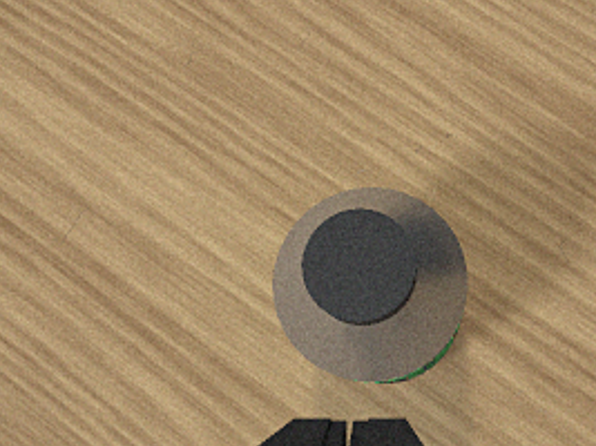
Assess if the bottle at (371,286) is at a larger distance from the camera than point (181,121).
Nope.
Is point (436,10) less than 82 centimeters out from the lens?
Yep.
What's the 3D distance point (291,295) to the bottle at (371,286) (centimeters)? No need to be exact.
4
Report the depth value at point (188,386). Give it in centimeters. No need to be exact.
35
I'd like the distance from the camera to point (168,402). Give it in centimeters. No need to be exact.
35
So is point (420,259) further from the camera than 50 centimeters, would you say?
Nope.
Can you estimate how far point (181,121) is from point (420,304) (centimeters)? No need to be exact.
17
Estimate the true distance between point (168,402) and point (436,10). Give it in centimeters. No need to be exact.
20
